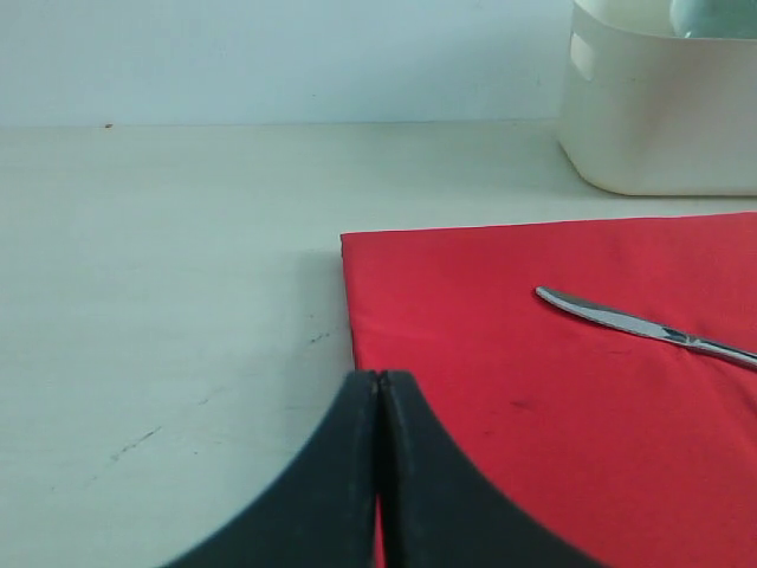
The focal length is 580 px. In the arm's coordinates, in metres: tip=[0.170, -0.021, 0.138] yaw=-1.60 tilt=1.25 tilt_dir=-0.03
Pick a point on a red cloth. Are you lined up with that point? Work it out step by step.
Red cloth: pixel (616, 434)
Going straight down, the gripper lands: below the image
Offset right in the image ~ 0.123 m
Offset up in the image ~ 0.105 m
Image right, in the arm's axes = (cos(yaw), sin(yaw)) = (cos(-1.60), sin(-1.60)) = (-0.029, -1.000)
Image up, in the arm's axes = (-sin(yaw), cos(yaw)) = (1.000, -0.029)
Move = offset right * image right + offset up * image up = 0.123 * (-0.029, -1.000) + 0.105 * (1.000, -0.029) = (0.101, -0.126) m
Target = tip + move = (0.170, -0.021) + (0.101, -0.126) = (0.271, -0.147) m
Distance to move = sqrt(0.101**2 + (-0.126)**2) = 0.161 m
Lined up (within 0.02 m)? 0.161 >= 0.02, so no
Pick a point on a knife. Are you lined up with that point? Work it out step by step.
Knife: pixel (613, 318)
Going straight down, the gripper lands: below the image
Offset right in the image ~ 0.146 m
Offset up in the image ~ 0.185 m
Image right, in the arm's axes = (cos(yaw), sin(yaw)) = (cos(-1.60), sin(-1.60)) = (-0.029, -1.000)
Image up, in the arm's axes = (-sin(yaw), cos(yaw)) = (1.000, -0.029)
Move = offset right * image right + offset up * image up = 0.146 * (-0.029, -1.000) + 0.185 * (1.000, -0.029) = (0.181, -0.151) m
Target = tip + move = (0.170, -0.021) + (0.181, -0.151) = (0.351, -0.172) m
Distance to move = sqrt(0.181**2 + (-0.151)**2) = 0.236 m
Lined up (within 0.02 m)? 0.236 >= 0.02, so no
